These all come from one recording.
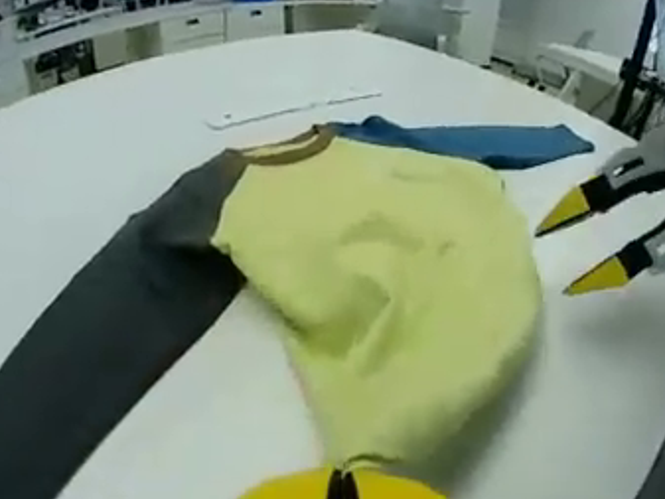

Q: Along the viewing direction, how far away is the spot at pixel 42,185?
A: 41.3 cm
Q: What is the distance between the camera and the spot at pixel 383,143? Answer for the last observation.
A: 47.1 cm
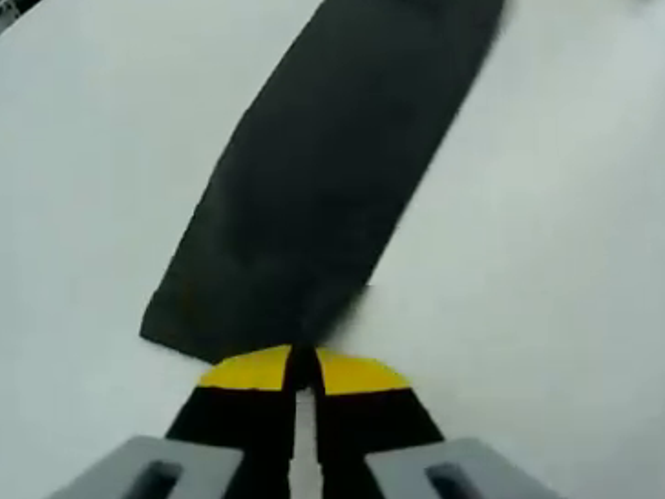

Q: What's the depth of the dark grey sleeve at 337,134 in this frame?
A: 19.0 cm
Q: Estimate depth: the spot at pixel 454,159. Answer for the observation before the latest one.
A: 43.3 cm
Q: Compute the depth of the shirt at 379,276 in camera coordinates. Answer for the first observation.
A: 28.0 cm
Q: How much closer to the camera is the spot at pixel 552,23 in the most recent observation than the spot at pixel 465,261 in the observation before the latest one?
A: 8.8 cm
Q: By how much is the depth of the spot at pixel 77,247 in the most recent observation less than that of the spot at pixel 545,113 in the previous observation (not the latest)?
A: 45.8 cm
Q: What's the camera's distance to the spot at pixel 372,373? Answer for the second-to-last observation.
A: 22.1 cm
